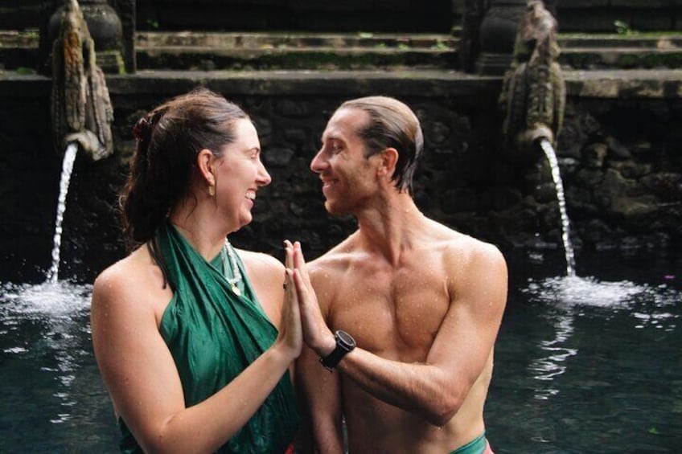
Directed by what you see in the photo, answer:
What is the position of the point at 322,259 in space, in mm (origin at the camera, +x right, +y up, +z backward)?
(-47, -85, -3316)

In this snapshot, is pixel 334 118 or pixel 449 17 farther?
pixel 449 17

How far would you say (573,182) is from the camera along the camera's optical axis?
1000 centimetres

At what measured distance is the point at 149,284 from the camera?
110 inches

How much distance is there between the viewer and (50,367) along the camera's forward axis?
22.0ft

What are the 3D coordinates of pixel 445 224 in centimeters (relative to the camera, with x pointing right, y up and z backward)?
(80, 2, -977)

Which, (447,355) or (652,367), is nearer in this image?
(447,355)

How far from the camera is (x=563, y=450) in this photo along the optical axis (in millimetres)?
5613

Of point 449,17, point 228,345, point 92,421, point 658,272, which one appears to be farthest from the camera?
point 449,17

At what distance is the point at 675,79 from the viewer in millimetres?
9820

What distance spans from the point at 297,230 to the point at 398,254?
6.42 meters

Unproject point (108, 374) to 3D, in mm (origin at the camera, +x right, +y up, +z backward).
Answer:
(-495, -316, -2746)

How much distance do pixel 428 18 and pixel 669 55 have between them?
2704 mm

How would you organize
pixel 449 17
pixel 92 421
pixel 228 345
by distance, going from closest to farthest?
pixel 228 345 < pixel 92 421 < pixel 449 17

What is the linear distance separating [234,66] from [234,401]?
762 centimetres

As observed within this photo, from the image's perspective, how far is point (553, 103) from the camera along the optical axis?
934 centimetres

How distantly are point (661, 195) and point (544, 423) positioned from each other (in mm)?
4604

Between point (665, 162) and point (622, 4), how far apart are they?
248cm

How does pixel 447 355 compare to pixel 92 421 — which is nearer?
pixel 447 355

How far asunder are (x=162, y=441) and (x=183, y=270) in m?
0.39

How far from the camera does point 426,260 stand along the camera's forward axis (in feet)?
10.7

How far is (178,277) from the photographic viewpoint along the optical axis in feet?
9.32

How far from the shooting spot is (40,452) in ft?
18.2
